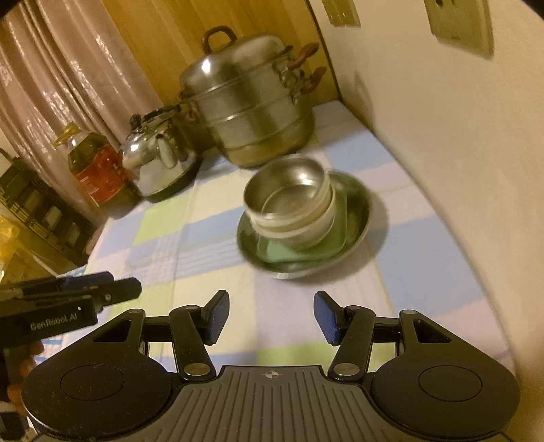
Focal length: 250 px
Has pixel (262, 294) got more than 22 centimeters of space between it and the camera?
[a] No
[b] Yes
[b]
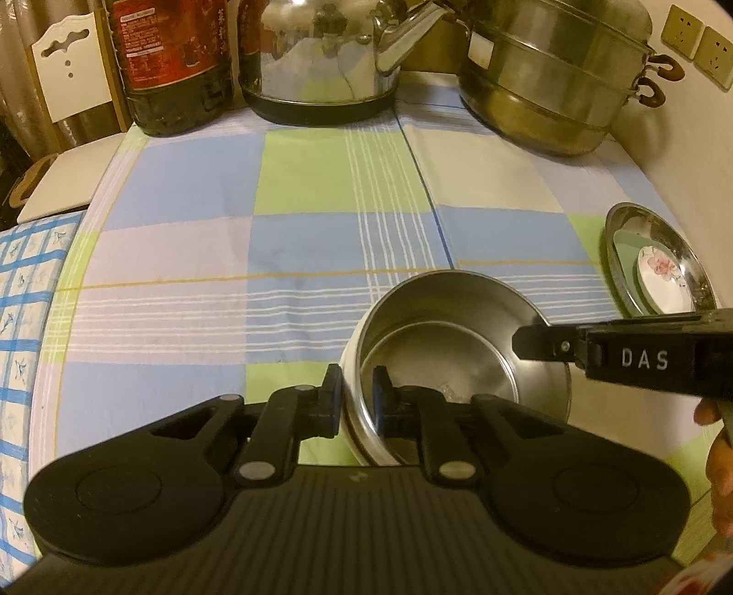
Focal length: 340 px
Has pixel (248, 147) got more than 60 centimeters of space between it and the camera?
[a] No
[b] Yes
[a]
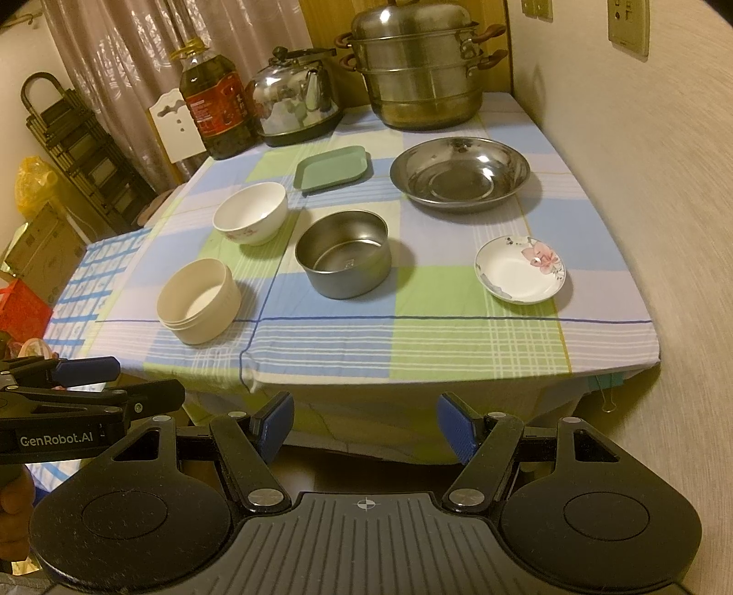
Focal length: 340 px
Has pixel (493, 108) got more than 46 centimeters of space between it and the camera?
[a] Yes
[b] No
[a]
